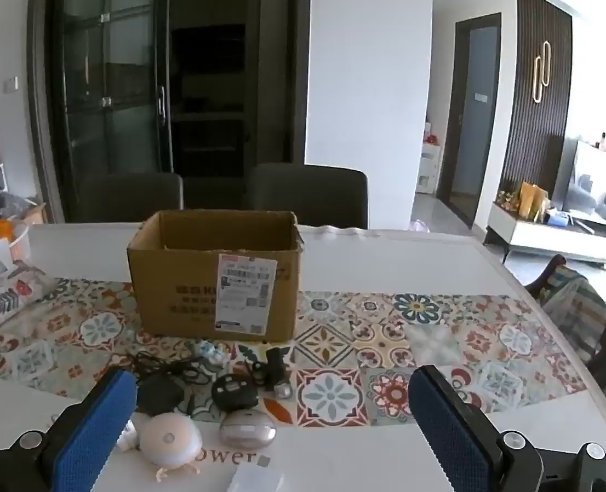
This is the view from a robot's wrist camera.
Q1. When you look at this picture and think about how far things are from the camera, which would you say is nearer, pixel x=255, y=8 or pixel x=425, y=202? Answer in a sentence.
A1. That's pixel x=255, y=8.

Q2. Pixel x=1, y=185 is how far from the camera? Measure in metres. Answer in a sentence.
A2. I'd estimate 1.47 m.

Q3. Figure out whether pixel x=4, y=173 or pixel x=342, y=358 is nearer the camera. Answer in a sentence.
A3. Pixel x=342, y=358 is in front.

